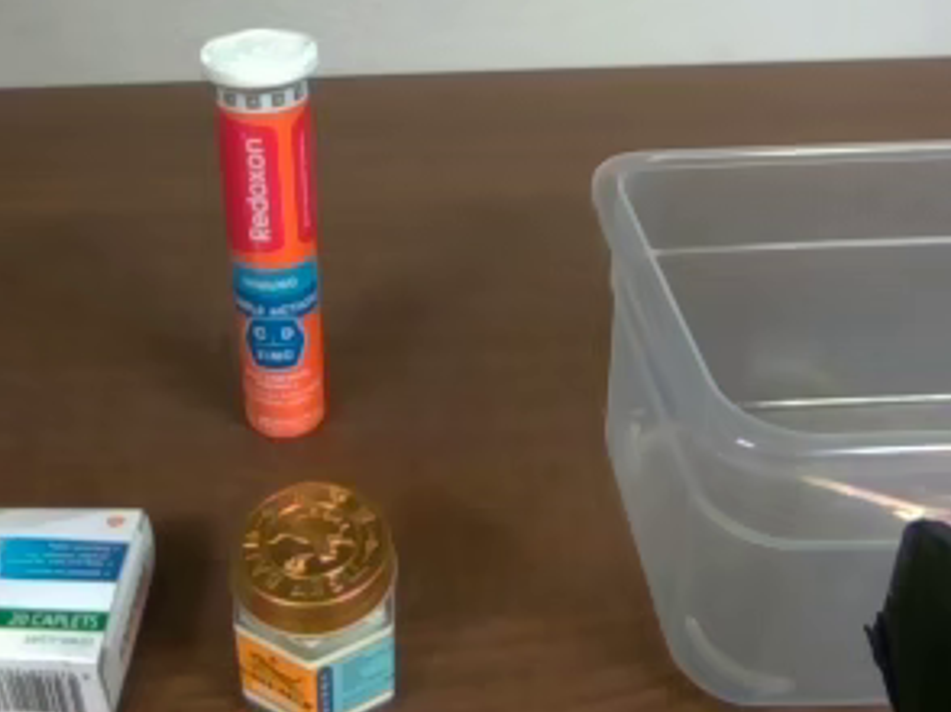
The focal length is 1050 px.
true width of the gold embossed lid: 3.7 centimeters
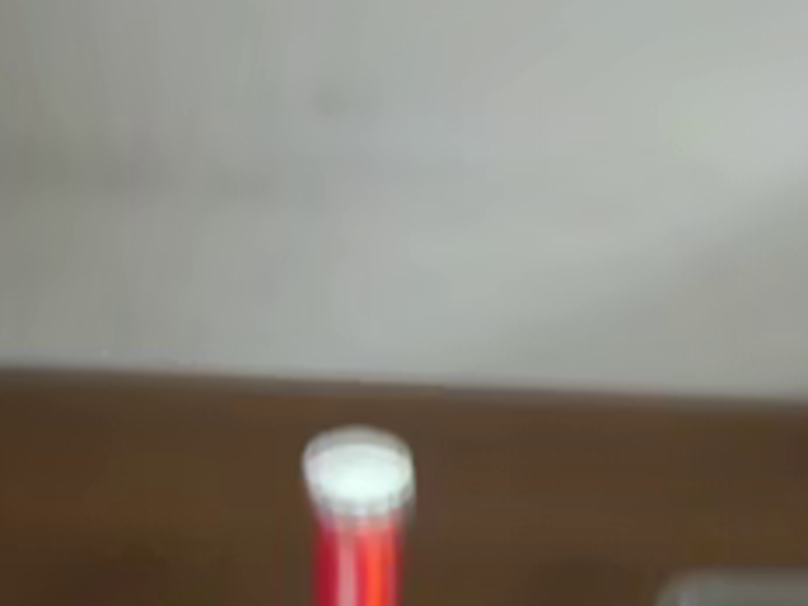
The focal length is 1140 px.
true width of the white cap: 3.2 centimeters
